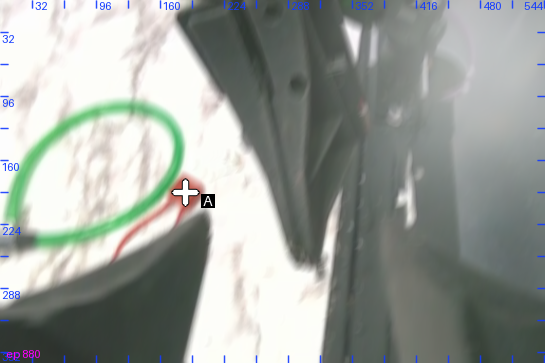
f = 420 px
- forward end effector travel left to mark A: 22.4 centimetres
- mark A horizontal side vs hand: left
